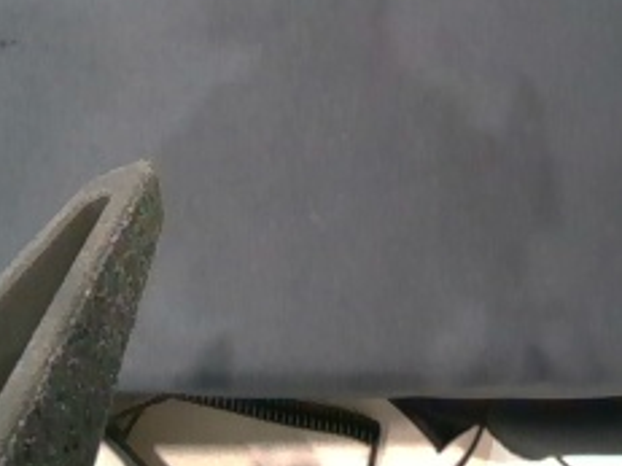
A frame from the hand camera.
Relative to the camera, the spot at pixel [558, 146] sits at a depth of 30 cm.
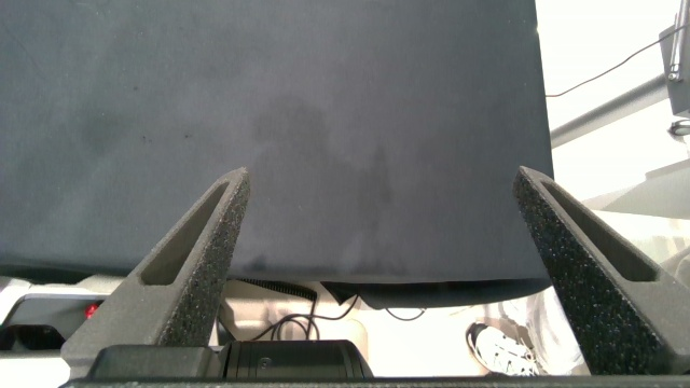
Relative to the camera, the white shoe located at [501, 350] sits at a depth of 110 cm.
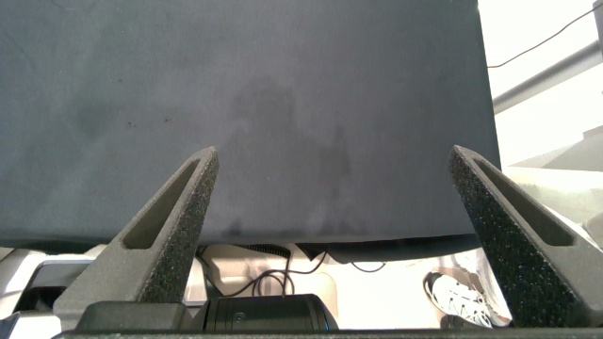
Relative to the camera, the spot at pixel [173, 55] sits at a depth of 31 cm.
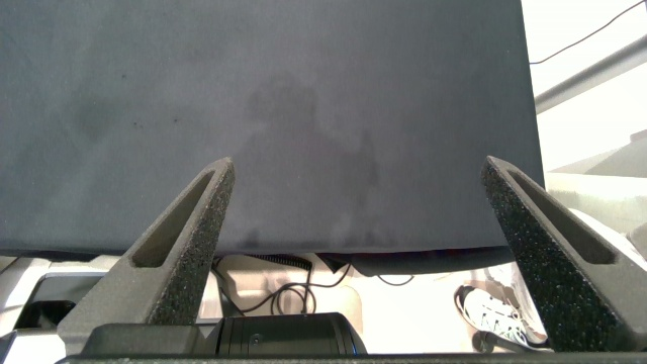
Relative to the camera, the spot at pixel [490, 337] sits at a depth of 107 cm.
